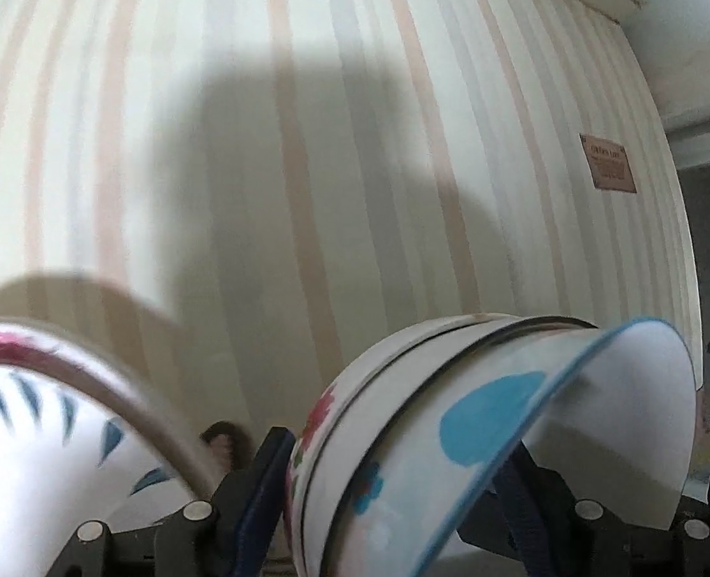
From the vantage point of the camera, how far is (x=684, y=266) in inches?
12.57

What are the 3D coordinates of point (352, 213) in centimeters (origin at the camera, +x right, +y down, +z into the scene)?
(-0.1, -3.9, 20.3)

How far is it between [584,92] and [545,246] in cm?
16.9

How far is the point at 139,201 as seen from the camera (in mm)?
168

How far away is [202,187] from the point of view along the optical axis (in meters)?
0.179

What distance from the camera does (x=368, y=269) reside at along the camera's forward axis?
0.668 ft

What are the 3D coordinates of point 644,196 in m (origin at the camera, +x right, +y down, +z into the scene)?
(0.274, -0.097, 0.296)

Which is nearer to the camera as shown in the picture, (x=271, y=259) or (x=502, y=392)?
(x=502, y=392)

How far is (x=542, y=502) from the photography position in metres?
0.068

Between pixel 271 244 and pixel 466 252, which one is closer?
pixel 271 244

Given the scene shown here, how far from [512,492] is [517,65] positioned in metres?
0.294

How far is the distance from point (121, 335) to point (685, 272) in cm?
49.9

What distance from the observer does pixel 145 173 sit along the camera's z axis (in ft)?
0.557

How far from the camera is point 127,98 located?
0.166 meters

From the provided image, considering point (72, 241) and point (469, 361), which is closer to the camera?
point (469, 361)

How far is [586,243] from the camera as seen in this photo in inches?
10.22

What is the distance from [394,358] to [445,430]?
3.1cm
